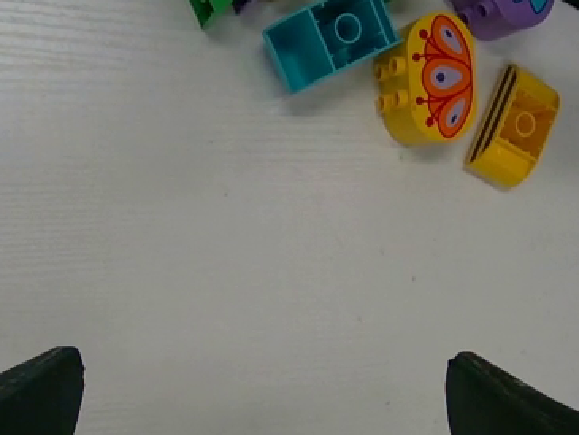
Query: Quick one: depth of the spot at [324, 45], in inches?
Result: 11.2 in
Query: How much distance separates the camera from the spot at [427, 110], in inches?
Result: 12.4 in
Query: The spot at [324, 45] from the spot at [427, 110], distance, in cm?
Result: 6.6 cm
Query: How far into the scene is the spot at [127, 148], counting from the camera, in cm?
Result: 29.8 cm
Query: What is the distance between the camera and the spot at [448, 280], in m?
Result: 0.358 m
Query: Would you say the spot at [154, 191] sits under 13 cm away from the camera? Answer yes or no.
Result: no
